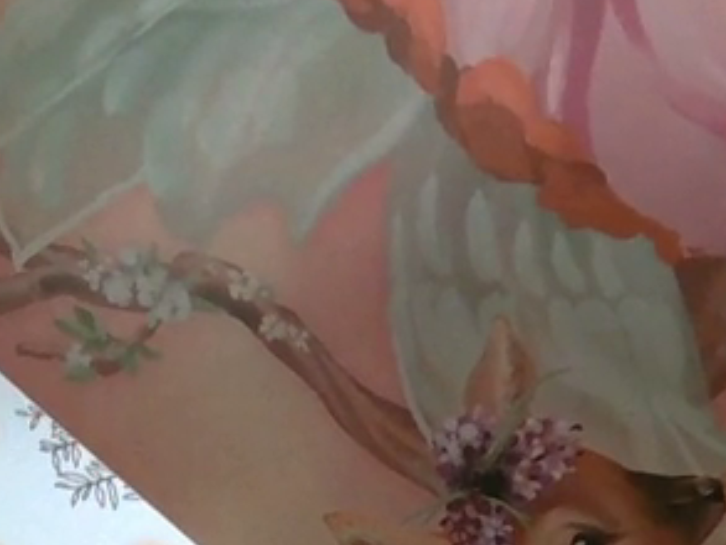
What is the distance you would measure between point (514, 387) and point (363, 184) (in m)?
0.025

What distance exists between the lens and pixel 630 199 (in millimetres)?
91

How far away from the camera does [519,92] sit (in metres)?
0.092

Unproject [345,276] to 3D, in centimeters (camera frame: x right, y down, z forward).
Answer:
(-0.2, 0.1, 9.6)

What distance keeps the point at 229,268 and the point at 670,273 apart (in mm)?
43

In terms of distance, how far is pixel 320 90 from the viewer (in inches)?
3.78

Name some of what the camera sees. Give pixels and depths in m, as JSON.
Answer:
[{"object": "tin", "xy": [645, 204], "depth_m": 0.090}]

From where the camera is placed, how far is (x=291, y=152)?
0.097 metres

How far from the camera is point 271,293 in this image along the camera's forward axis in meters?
0.098

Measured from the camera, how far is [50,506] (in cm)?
20.8

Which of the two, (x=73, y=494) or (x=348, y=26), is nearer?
(x=348, y=26)

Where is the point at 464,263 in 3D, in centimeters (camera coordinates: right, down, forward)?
(1.0, -0.1, 9.4)

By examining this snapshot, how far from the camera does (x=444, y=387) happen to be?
9.4cm

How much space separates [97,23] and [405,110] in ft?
0.108

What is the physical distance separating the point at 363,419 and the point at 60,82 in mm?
47

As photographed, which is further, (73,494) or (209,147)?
(73,494)

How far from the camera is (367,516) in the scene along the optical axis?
3.83 inches
